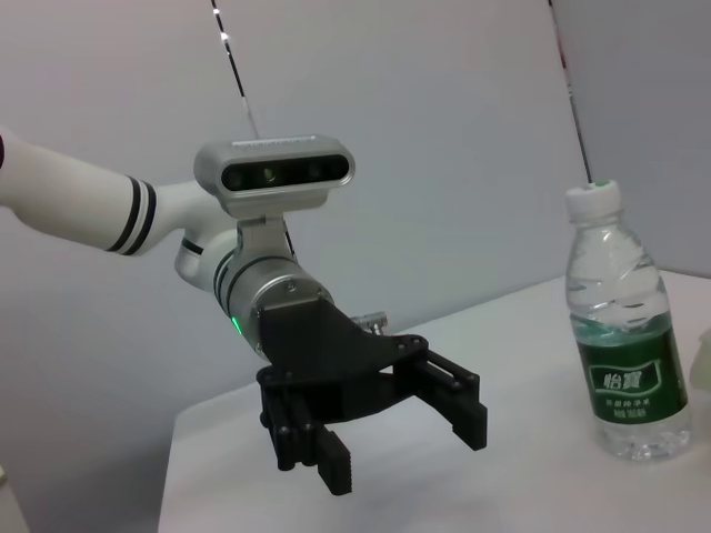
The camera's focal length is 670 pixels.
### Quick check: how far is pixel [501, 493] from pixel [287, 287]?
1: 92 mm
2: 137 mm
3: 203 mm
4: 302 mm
3

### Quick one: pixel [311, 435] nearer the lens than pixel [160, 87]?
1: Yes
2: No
1

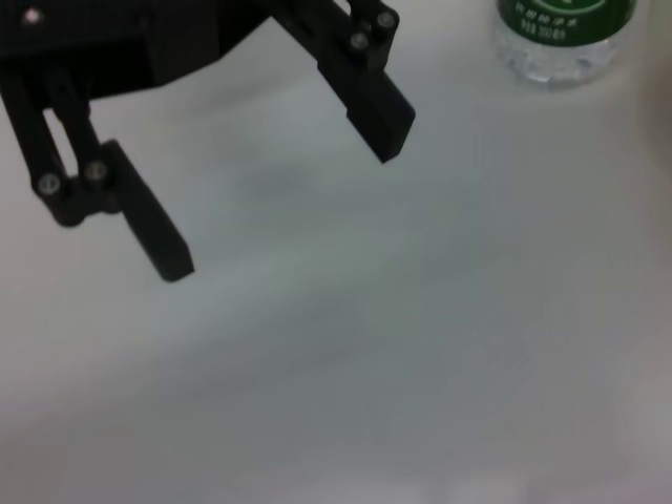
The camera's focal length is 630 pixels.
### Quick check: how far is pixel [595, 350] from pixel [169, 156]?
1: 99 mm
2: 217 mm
2

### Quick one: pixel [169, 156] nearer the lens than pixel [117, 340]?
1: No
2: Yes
1

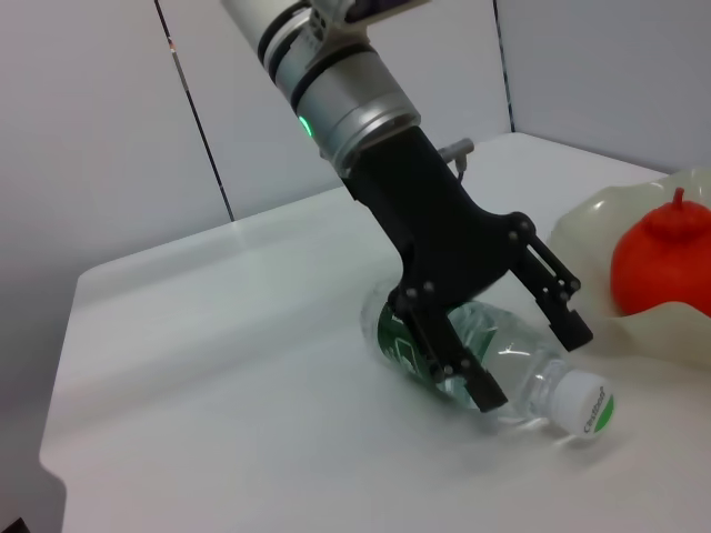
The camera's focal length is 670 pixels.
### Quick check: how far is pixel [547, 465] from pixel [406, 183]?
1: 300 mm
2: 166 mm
2

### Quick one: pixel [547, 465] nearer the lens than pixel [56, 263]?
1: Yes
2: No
1

